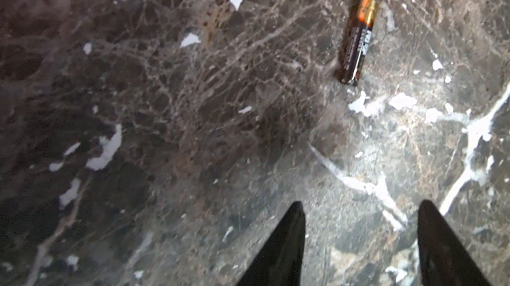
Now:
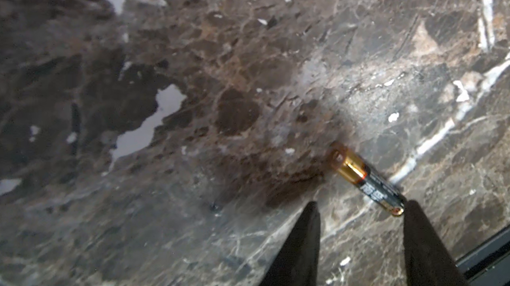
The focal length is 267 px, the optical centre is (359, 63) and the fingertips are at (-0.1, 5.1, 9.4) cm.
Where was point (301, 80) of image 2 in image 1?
out of view
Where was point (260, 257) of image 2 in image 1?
out of view
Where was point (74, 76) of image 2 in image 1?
out of view
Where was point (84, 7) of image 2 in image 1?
out of view
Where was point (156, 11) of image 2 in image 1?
out of view
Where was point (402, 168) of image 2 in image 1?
out of view
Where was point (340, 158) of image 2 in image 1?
out of view
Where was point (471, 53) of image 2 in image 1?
[390, 239]
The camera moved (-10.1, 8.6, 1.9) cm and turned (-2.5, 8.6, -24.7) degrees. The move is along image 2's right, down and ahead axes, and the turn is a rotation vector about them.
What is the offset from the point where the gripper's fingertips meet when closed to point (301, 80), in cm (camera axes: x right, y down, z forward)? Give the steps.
In image 1: out of view, so can't triangulate
Depth by eye ≈ 10.9 cm
Right of the camera = (x - centre x) · depth / focal length = (301 - 359) · 10.9 / 267 = -2.4 cm
Down from the camera = (y - centre y) · depth / focal length = (80 - 63) · 10.9 / 267 = 0.7 cm
Offset = (right, down, depth) - fingertips = (-2.4, 0.7, 10.9) - (-0.1, 5.1, 9.4) = (-2.3, -4.4, 1.5) cm
Would the fingertips close on that exact spot? no
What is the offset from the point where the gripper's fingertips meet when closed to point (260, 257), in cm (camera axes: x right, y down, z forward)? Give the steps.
In image 1: out of view, so can't triangulate
Depth by eye ≈ 11.7 cm
Right of the camera ≈ -4.3 cm
Down from the camera ≈ 8.0 cm
Offset = (right, down, depth) - fingertips = (-4.3, 8.0, 11.7) - (-0.1, 5.1, 9.4) = (-4.2, 2.9, 2.3) cm
Would the fingertips close on that exact spot? no
